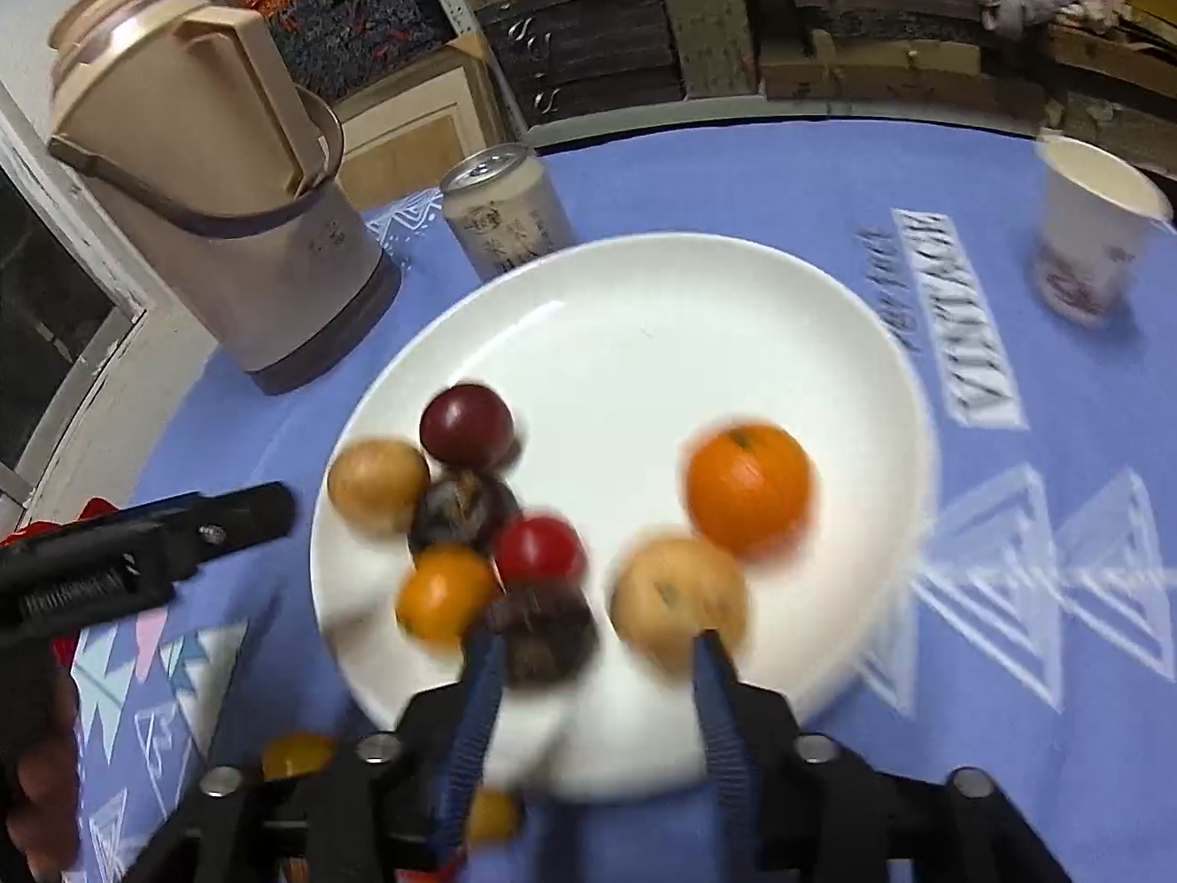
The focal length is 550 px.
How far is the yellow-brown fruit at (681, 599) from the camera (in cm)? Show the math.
Actual size ~ 4.2 cm
Opposite edges: (617, 634), (741, 568)
Size in pixels = sqrt((741 - 617)**2 + (634 - 568)**2) = 140 px
Distance from the camera = focal length * actual size / size in pixels = 550 * 4.2 / 140 = 16.5 cm
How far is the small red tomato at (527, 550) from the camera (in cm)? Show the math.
Actual size ~ 3.1 cm
Opposite edges: (494, 552), (583, 547)
Size in pixels = sqrt((583 - 494)**2 + (552 - 547)**2) = 89 px
Distance from the camera = focal length * actual size / size in pixels = 550 * 3.1 / 89 = 19.2 cm
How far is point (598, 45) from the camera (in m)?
0.84
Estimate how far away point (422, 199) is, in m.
0.45
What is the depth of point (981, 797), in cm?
5.8
